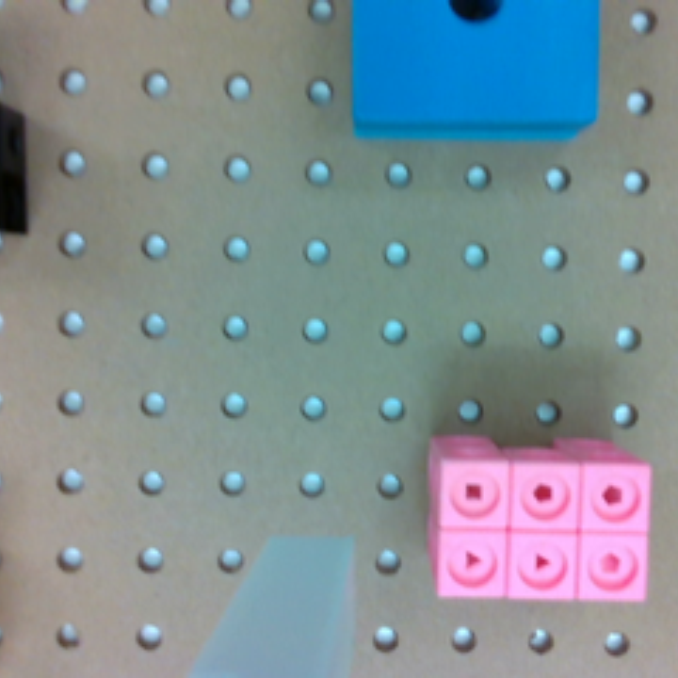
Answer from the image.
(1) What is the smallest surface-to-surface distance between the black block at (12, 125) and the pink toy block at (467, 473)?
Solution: 5.9 in
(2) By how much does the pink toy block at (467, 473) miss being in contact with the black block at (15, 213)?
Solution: 5.5 in
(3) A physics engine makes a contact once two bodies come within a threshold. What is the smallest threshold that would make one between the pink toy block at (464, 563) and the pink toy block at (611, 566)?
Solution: 0.8 in
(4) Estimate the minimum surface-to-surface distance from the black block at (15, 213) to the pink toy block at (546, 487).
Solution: 6.2 in
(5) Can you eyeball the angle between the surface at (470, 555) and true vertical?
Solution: 83°
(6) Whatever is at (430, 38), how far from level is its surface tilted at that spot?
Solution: 1°
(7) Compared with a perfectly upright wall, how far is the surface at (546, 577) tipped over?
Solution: 85°
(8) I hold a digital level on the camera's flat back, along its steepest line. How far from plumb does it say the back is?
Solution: 86°
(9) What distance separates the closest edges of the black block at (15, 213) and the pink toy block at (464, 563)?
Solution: 5.9 in
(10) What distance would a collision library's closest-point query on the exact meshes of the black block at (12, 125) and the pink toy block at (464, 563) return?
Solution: 6.4 in
